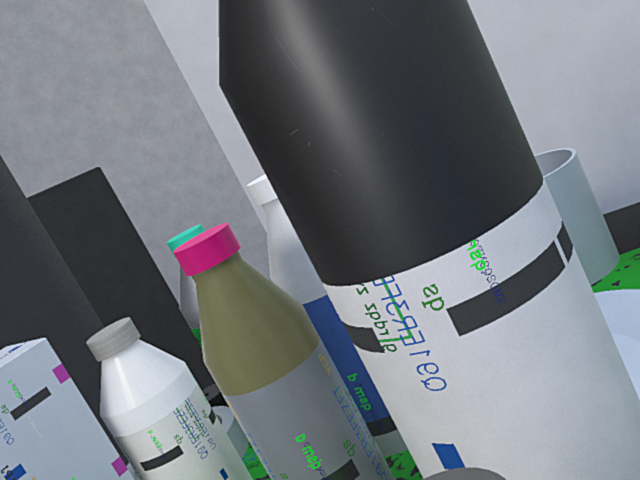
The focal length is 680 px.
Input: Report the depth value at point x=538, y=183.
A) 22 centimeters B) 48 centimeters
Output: A
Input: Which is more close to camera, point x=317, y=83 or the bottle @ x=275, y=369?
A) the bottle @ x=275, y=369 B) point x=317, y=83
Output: B
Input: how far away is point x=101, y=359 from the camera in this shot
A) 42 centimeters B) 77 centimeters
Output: A
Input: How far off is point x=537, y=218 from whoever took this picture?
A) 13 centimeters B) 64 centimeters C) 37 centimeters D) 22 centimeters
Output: D
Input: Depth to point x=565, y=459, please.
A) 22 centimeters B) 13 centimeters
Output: A
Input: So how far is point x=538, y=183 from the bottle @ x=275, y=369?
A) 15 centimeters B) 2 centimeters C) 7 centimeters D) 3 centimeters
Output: A
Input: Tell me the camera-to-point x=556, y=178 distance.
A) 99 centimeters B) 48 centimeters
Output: B
